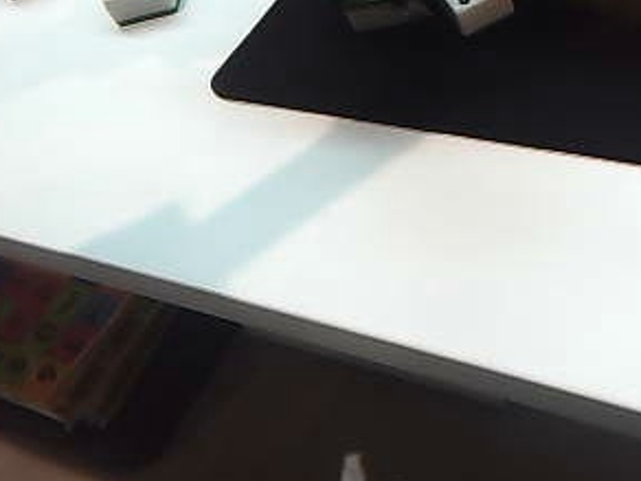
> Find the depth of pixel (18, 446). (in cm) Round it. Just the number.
159
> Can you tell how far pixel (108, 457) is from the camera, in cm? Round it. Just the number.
146
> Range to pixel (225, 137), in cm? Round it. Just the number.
57
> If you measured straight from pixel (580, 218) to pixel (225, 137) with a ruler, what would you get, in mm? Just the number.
219
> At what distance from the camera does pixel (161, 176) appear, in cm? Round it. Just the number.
57
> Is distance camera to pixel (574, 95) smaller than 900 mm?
Yes.
